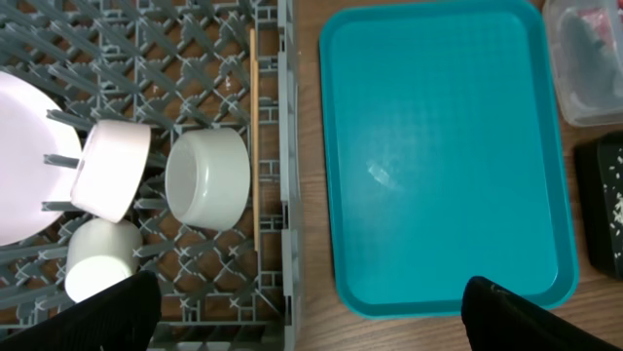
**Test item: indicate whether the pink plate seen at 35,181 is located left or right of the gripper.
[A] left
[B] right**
[A]

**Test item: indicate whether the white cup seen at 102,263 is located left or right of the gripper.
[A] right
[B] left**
[B]

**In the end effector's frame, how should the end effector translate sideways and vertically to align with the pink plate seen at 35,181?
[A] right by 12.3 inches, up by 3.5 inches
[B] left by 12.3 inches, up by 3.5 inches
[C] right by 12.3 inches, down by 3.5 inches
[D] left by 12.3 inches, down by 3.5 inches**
[D]

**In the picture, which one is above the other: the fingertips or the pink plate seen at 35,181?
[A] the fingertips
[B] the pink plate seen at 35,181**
[B]

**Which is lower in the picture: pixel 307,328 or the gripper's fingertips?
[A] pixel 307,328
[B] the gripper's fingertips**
[A]

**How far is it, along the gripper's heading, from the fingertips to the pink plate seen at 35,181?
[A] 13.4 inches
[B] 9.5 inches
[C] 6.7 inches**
[B]

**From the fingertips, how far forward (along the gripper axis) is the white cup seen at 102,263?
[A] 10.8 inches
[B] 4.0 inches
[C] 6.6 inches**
[C]

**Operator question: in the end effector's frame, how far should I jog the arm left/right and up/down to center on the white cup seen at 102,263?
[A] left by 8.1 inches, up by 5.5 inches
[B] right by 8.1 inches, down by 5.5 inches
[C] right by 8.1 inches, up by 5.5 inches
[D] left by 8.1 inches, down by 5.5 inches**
[D]

